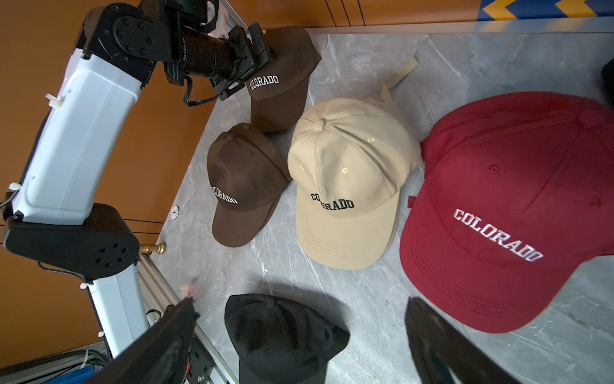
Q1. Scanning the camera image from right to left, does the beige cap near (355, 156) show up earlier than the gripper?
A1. Yes

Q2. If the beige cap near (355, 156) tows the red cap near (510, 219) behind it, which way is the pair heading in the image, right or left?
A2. Left

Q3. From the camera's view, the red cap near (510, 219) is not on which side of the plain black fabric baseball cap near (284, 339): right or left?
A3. Left

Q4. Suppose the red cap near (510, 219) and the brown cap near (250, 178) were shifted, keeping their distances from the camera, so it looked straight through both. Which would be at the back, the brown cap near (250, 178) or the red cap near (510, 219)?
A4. The brown cap

